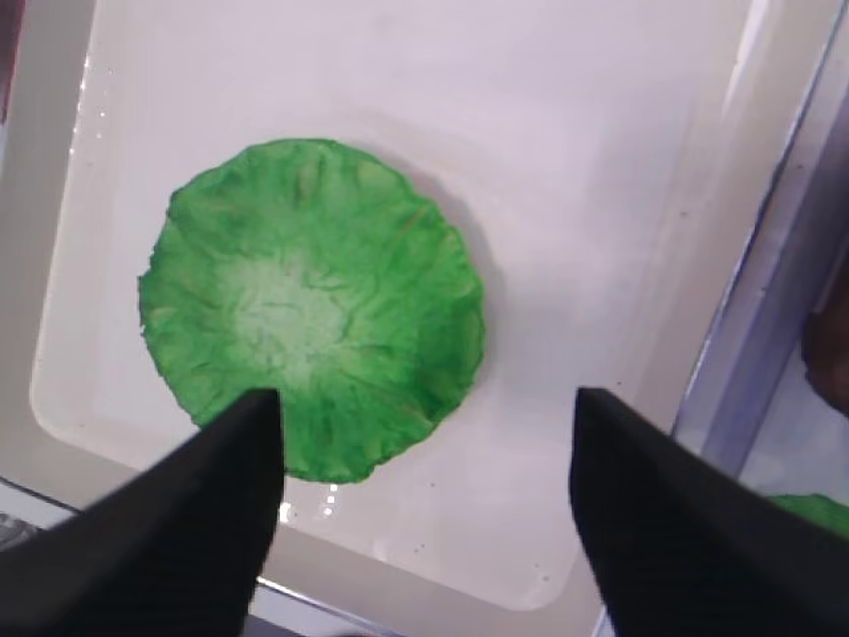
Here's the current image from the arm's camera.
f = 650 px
- Estimate how far the lettuce near <305, 278> sits to the left or right of the gripper tips. [inches] Digits only. Use signs: + is right.
= -1.6
- I want to know how far the lettuce near <305, 278> is from the camera. [inches] Digits only.
= 8.8
